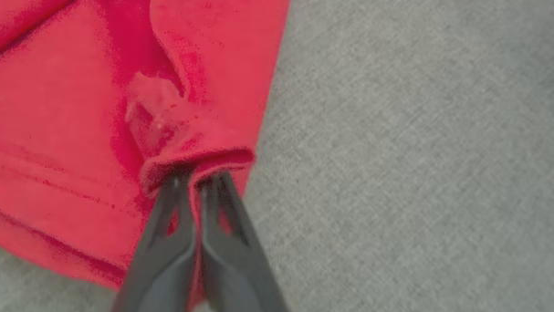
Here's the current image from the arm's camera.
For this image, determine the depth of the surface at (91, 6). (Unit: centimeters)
16.9
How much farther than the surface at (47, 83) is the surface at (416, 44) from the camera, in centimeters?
4.8
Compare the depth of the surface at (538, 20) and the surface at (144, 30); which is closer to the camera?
surface at (144, 30)
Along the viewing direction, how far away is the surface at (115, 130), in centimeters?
14.7
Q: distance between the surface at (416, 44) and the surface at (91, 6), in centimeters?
13.6
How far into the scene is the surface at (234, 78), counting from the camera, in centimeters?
15.3
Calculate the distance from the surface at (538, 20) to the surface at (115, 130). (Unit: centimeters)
20.1
